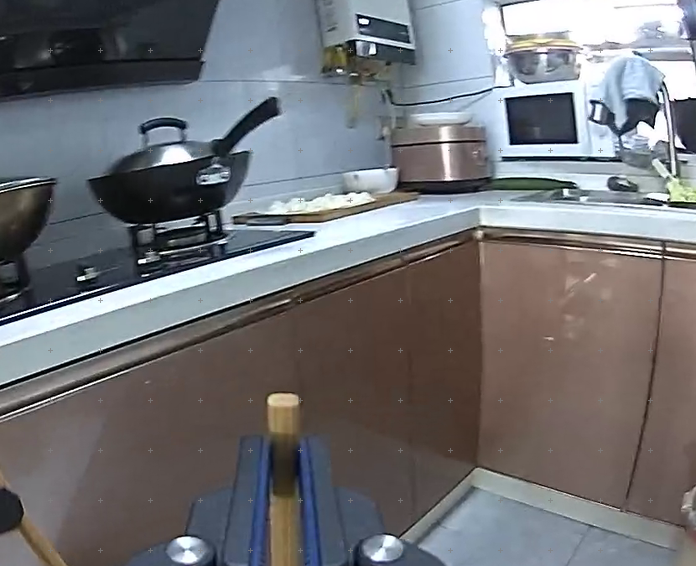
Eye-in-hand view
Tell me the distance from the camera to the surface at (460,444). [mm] Roughly 1248 millimetres from the viewpoint.
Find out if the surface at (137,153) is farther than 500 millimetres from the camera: yes
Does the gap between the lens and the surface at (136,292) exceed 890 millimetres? no
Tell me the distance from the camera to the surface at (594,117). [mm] 1161 millimetres from the camera.
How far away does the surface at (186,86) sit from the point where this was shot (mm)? Close to 1184 millimetres.
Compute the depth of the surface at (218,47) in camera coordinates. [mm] That's 1245 millimetres.
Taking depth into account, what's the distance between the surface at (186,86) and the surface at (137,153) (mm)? Straight line: 446 millimetres.
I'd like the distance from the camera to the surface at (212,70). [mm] About 1238 millimetres.
